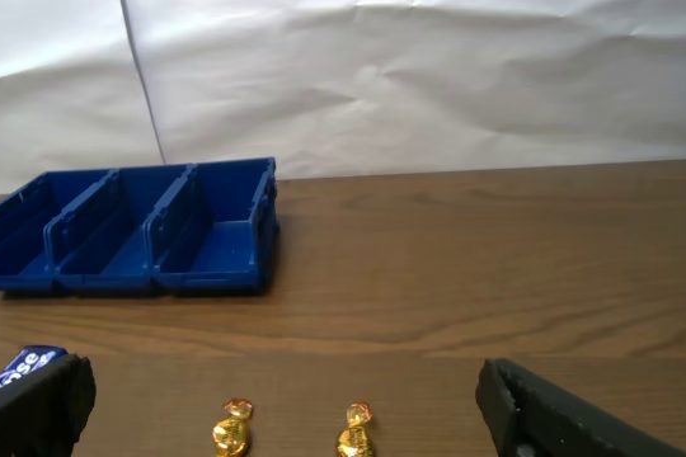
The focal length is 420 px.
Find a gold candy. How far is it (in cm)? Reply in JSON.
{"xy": [231, 430], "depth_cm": 26.2}
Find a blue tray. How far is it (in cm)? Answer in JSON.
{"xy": [107, 227], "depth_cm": 46.8}
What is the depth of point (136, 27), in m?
0.53
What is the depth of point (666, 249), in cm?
39.2
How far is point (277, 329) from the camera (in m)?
0.35
